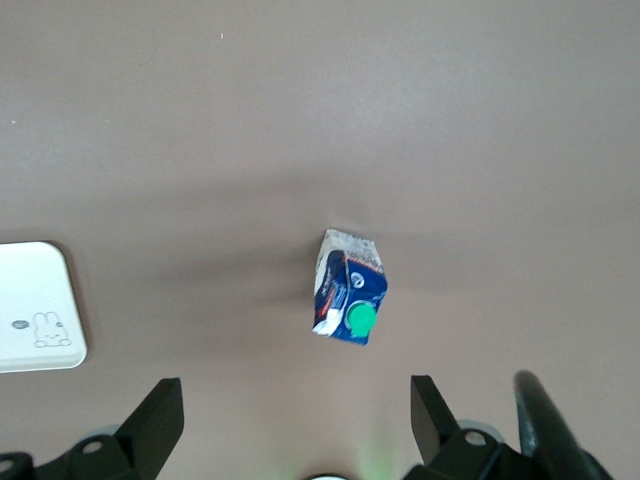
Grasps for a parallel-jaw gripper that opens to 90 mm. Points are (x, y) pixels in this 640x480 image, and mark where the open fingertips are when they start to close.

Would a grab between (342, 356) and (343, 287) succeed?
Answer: No

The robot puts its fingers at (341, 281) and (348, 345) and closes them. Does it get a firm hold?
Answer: No

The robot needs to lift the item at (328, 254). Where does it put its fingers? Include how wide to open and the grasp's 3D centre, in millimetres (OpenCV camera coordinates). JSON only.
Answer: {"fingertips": [[313, 296], [387, 310]], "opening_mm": 87, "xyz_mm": [32, 71, 442]}

